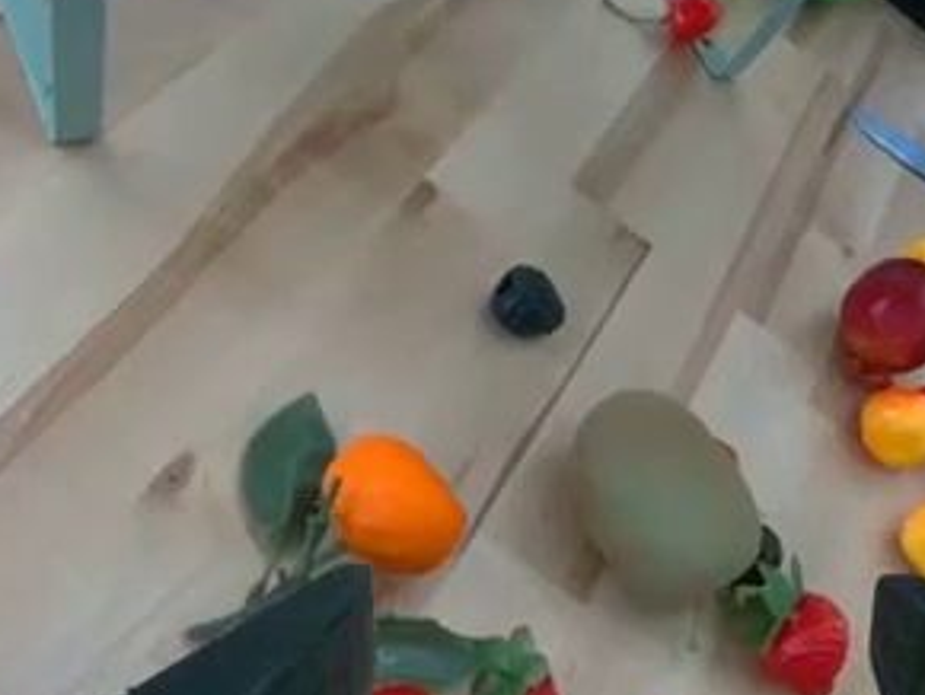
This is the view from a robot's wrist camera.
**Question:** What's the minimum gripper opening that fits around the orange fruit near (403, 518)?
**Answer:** 4.1 centimetres wide.

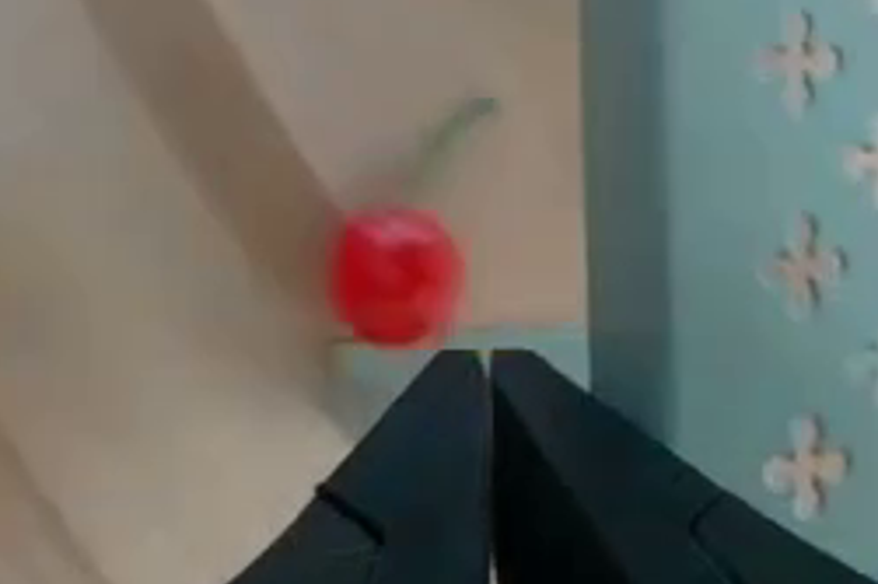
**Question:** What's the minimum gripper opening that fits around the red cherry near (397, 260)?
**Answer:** 2.4 centimetres wide.

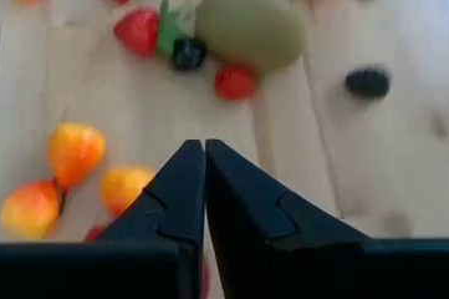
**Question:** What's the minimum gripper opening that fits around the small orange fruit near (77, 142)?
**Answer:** 3.2 centimetres wide.

